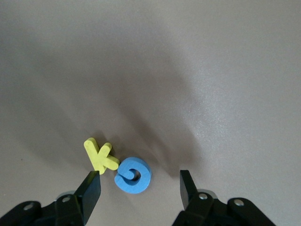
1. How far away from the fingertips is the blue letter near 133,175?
0.4 in
